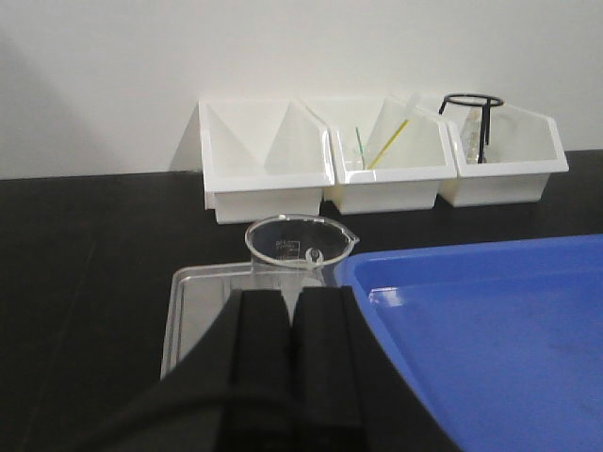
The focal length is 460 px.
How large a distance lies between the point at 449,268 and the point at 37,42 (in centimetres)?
60.3

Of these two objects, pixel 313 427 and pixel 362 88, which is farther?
pixel 362 88

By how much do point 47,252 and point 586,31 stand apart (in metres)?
0.89

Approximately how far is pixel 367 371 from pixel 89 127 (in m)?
0.70

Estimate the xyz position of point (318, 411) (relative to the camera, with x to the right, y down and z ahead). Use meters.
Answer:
(0.005, 0.033, 0.075)

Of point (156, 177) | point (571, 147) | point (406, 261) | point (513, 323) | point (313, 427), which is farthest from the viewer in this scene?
point (571, 147)

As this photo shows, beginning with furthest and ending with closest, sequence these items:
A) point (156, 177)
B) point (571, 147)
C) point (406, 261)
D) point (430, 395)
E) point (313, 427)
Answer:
point (571, 147) → point (156, 177) → point (406, 261) → point (430, 395) → point (313, 427)

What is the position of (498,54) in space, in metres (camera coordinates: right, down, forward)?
(0.348, -0.254, 0.776)

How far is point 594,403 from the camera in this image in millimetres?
320

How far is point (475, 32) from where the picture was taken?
752 mm

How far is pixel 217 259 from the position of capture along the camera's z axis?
492mm

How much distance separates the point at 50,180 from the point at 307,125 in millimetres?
396

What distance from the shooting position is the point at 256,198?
554mm

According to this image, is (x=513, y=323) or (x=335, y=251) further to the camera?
(x=513, y=323)

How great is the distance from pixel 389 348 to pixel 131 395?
18.2 cm

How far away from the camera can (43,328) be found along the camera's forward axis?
1.272ft

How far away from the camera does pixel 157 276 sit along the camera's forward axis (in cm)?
46.1

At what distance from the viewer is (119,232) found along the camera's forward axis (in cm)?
54.6

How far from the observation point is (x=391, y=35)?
2.383ft

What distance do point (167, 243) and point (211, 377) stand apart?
1.500ft

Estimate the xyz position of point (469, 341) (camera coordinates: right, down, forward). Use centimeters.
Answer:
(14.6, 10.9, 37.8)

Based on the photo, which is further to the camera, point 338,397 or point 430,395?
point 430,395

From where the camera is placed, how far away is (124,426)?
0.06m
